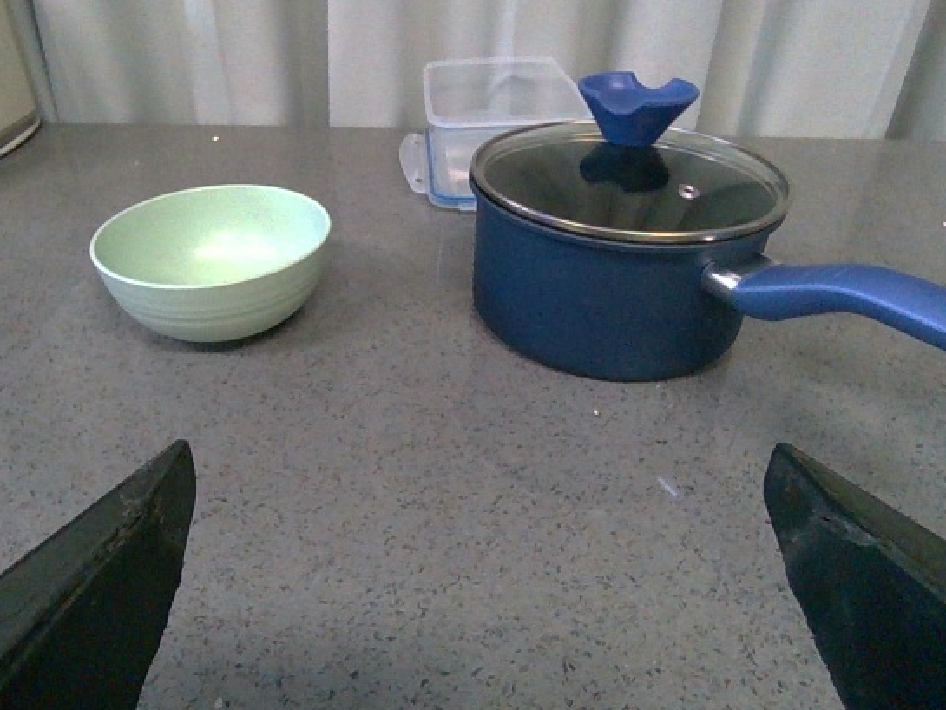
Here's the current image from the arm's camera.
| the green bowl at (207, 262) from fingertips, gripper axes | left by 14.1 cm; down by 13.1 cm; forward by 32.6 cm |
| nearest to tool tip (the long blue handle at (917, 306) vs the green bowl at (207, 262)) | long blue handle |
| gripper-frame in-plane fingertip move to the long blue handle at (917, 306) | right by 17.7 cm; down by 5.6 cm |
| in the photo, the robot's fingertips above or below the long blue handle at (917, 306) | below |
